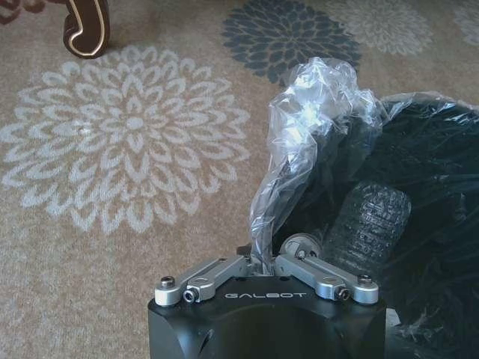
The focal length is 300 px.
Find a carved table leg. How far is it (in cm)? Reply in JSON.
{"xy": [87, 22], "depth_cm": 56.8}
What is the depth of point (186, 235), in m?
0.48
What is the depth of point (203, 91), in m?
0.64
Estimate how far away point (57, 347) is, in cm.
37.7
